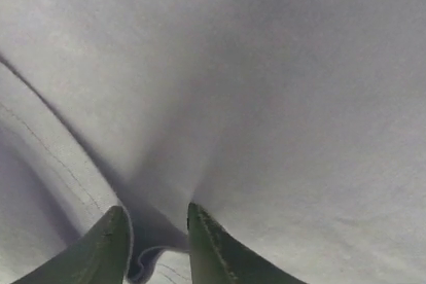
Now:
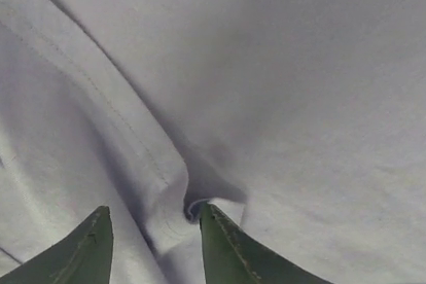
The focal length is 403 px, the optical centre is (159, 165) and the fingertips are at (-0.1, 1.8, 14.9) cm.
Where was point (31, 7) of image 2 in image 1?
out of view
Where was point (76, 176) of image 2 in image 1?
[12, 233]
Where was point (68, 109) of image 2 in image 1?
[1, 158]
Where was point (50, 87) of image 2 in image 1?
out of view
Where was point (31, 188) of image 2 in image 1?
out of view
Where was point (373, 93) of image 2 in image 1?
[330, 144]
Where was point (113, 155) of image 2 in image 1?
[57, 202]
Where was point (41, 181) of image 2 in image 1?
out of view
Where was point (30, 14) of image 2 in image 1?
out of view
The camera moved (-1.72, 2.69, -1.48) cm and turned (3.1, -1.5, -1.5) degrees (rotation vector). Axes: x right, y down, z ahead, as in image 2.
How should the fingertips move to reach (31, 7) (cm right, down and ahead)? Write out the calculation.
Match in image 1: out of view, so can't triangulate
Depth ~ 15.1 cm
Right of the camera = (x - centre x) * depth / focal length = (31 - 159) * 15.1 / 403 = -4.8 cm
Down from the camera = (y - centre y) * depth / focal length = (7 - 165) * 15.1 / 403 = -5.9 cm
From the fingertips = (right, down, depth) - fingertips = (-4.8, -5.9, 15.1) - (-0.1, 1.8, 14.9) = (-4.7, -7.7, 0.2) cm
Between the fingers? no
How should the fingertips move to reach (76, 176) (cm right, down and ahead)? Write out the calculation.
Match in image 1: (12, 233)
Lens distortion: small
Without the rotation = (12, 233) rotated by (-3.1, 1.5, 1.5) degrees = (20, 251)
Shift in y = 251 - 176 = 75 px
Pixels from centre = 251 - 165 = 86 px
Depth = (focal length * move down - pixels from centre * move ahead) / shift = (403 * 2.69 - 86 * (-1.48)) / 75 = (1084.07 - (-127.28)) / 75 = 1211.35 / 75 = 16.2 cm
Right of the camera = (x - centre x) * depth / focal length = (76 - 159) * 16.2 / 403 = -3.3 cm
Down from the camera = (y - centre y) * depth / focal length = (176 - 165) * 16.2 / 403 = 0.4 cm
From the fingertips = (right, down, depth) - fingertips = (-3.3, 0.4, 16.2) - (-0.1, 1.8, 14.9) = (-3.2, -1.4, 1.3) cm
Between the fingers? no
